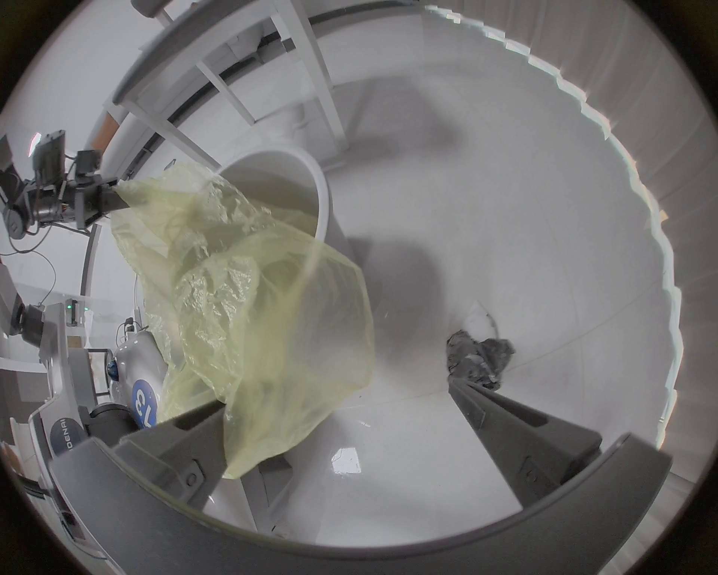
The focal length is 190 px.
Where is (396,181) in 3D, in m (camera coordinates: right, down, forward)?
(0.088, -0.235, 0.394)

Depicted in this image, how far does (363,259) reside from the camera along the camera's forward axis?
1.274ft

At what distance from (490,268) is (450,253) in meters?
0.086

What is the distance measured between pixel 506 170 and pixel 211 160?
0.728m

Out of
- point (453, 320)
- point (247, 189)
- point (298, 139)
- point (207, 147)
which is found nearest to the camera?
point (247, 189)

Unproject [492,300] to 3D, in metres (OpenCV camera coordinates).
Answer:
(0.255, 0.024, 0.321)

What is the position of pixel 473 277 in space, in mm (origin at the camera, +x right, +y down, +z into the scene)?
(220, -18, 334)

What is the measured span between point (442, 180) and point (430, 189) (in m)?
0.038

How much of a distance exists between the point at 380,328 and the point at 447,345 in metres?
0.129

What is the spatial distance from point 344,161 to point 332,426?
614 mm

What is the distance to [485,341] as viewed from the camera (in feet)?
0.706

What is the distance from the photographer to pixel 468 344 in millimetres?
226

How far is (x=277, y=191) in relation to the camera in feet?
0.822

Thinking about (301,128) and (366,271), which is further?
(301,128)

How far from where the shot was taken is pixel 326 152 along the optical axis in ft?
1.479

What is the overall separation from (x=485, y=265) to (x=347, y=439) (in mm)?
453

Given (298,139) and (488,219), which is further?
(298,139)

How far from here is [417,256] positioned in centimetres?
36.4

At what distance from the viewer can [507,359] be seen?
6.56 inches

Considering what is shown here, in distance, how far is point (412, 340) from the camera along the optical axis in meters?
0.348

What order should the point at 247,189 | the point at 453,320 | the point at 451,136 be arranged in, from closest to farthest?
1. the point at 247,189
2. the point at 453,320
3. the point at 451,136

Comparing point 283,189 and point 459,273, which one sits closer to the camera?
point 283,189

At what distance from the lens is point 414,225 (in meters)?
0.373
